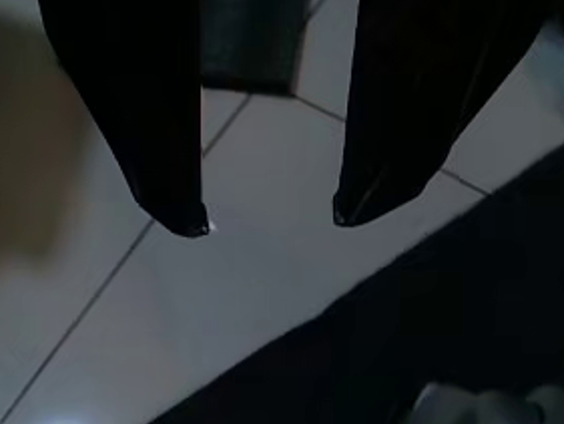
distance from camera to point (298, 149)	65.4 cm
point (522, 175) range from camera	63.1 cm
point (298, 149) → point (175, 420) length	23.9 cm
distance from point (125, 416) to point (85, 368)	5.0 cm
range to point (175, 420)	55.4 cm
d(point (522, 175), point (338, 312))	17.8 cm
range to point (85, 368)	58.4 cm
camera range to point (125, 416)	56.6 cm
